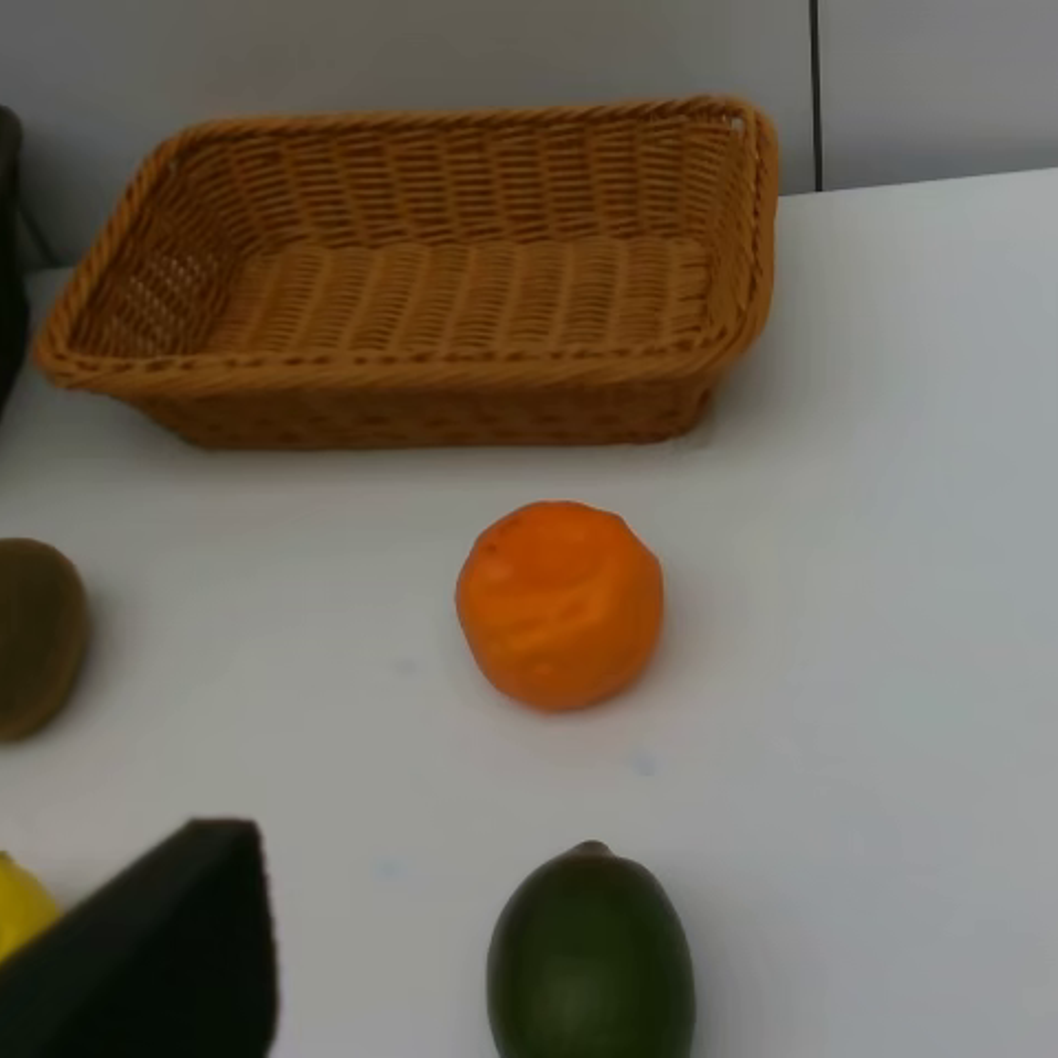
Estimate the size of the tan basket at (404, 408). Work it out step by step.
True span ≈ 29.2 cm
Opposite edges: (55, 301), (773, 264)
Span in the image = √((773 - 55)² + (301 - 264)²) = 719 px
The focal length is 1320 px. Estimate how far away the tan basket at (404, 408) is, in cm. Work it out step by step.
Depth = focal length × true span / span in the image = 1320 × 29.2 / 719 = 53.6 cm
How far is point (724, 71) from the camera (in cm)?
66.3
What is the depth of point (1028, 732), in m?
0.44
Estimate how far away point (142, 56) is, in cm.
66.0
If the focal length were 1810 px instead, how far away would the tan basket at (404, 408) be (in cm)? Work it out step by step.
Depth = focal length × true span / span in the image = 1810 × 29.2 / 719 = 73.5 cm
